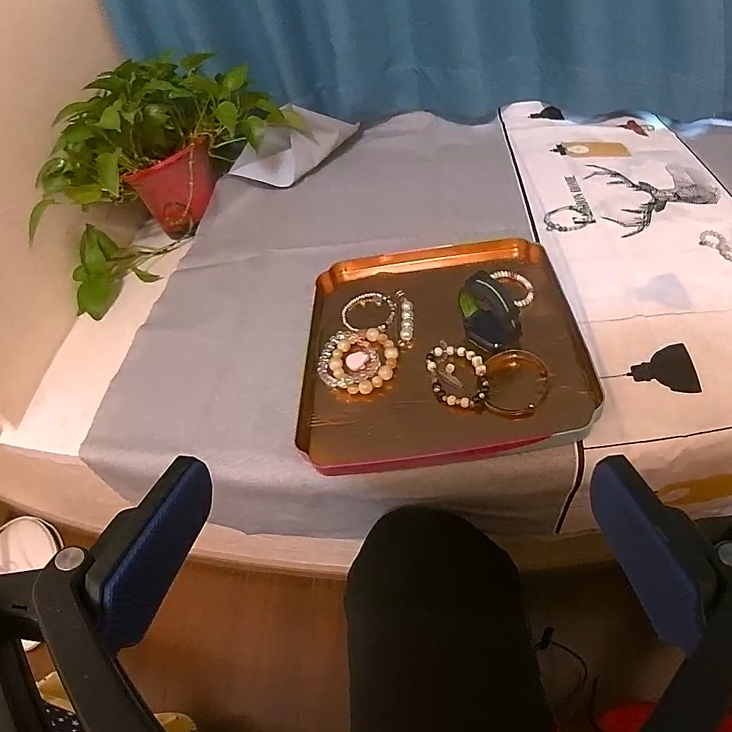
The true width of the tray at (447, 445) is 26.1cm.
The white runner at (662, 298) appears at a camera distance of 41.4cm.
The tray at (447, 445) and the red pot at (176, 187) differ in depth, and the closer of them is the tray.
